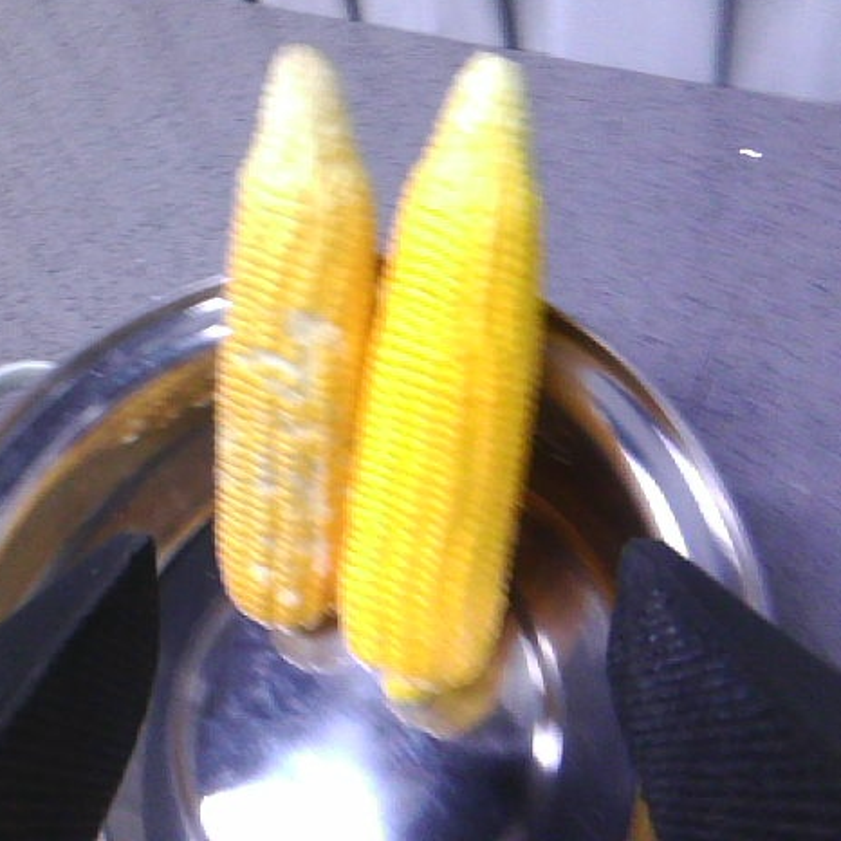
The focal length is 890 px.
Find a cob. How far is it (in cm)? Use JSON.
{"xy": [453, 352], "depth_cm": 23.9}
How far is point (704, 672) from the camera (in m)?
0.091
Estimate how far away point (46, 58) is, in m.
0.686
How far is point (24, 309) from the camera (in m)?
0.525
